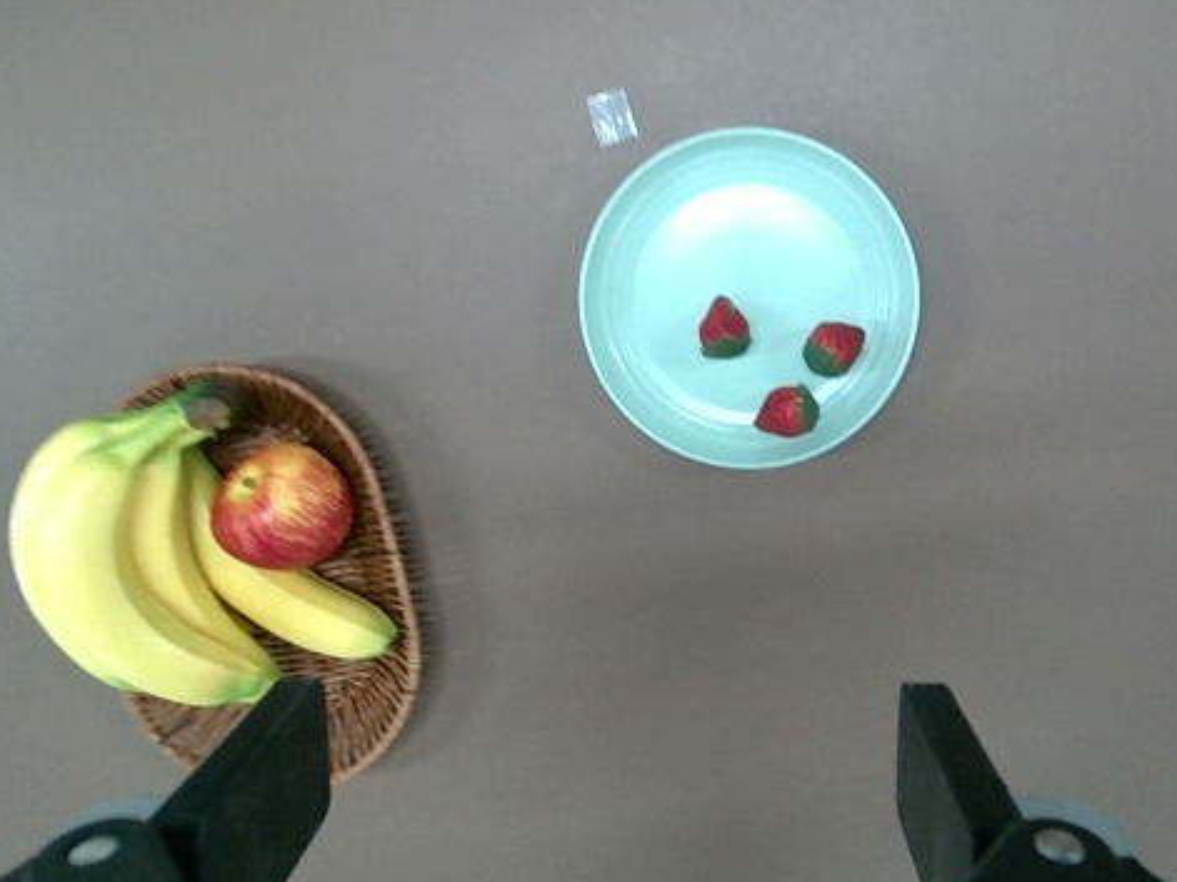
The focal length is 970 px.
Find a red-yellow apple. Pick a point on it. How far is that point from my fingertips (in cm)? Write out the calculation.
Where the fingertips would meet: at (616, 704), depth ≈ 16.4 cm
Red-yellow apple: at (283, 505), depth ≈ 55.4 cm
Forward = object depth - fingertip depth = 55.4 - 16.4 = 39.0 cm
Right of the fingertips ≈ -21.6 cm
Down from the fingertips ≈ 3.4 cm
Distance = √(forward² + right² + down²) = √(39.0² + (-21.6)² + 3.4²) = 44.7 cm
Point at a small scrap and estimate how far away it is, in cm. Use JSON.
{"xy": [613, 113], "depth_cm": 58.3}
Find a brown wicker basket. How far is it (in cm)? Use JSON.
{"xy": [373, 688], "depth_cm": 61.8}
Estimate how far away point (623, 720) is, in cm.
62.0
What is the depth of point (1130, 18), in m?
0.550
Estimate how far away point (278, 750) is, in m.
0.131
